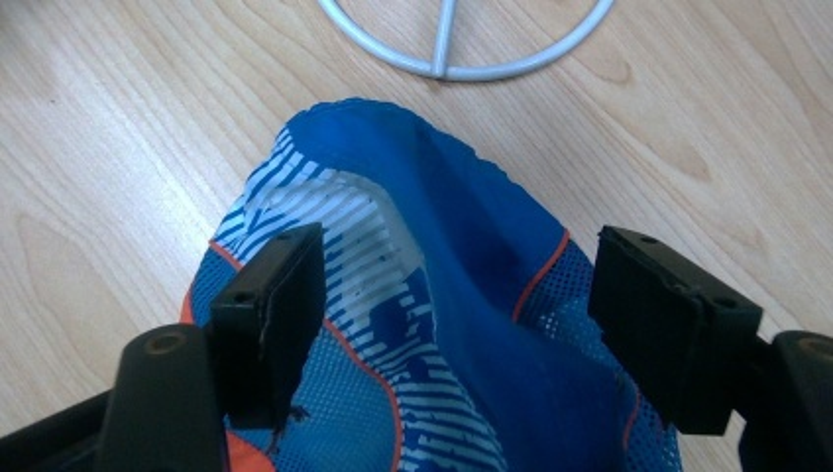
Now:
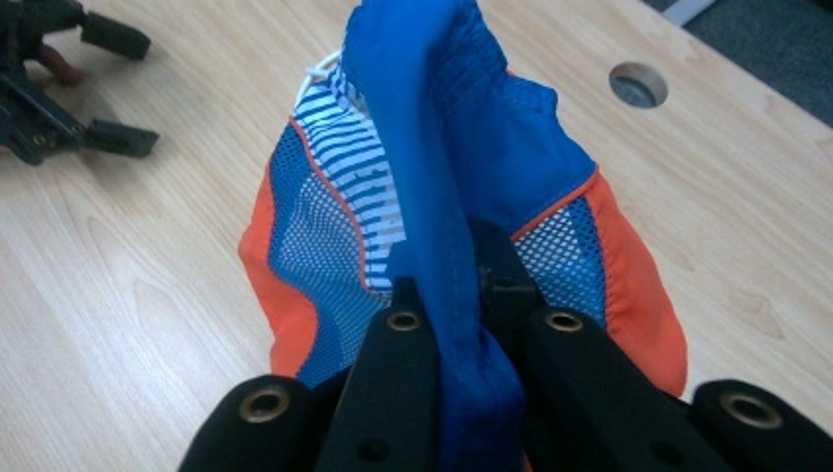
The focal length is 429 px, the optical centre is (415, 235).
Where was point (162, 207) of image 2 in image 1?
[55, 83]
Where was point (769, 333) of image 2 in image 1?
out of view
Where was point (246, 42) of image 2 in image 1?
out of view
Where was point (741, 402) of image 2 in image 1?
on the gripper
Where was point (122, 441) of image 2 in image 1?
out of view
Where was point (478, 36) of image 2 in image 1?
moved
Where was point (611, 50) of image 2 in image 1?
out of view
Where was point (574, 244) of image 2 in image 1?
moved
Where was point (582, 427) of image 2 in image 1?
on the gripper
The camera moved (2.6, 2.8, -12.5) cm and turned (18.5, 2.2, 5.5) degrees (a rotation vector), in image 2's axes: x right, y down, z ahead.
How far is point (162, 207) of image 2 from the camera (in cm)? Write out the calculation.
Same point in image 1: (55, 83)
Lens distortion: small
Corrected for the turn = (55, 83) rotated by (-18.5, -2.2, -5.5) degrees = (38, 260)
Disparity in x = 38 - 162 = -124 px
Pixels from centre = 38 - 415 = -377 px
Depth = (focal length * move right - pixels from centre * move ahead) / disparity = (429 * 2.6 - (-377) * (-12.5)) / (-124) = (1115.4 - 4712.5) / (-124) = -3597.1 / (-124) = 29.0 cm
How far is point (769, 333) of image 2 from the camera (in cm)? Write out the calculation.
Same point in image 1: out of view, so can't triangulate
Depth by eye: about 28.2 cm
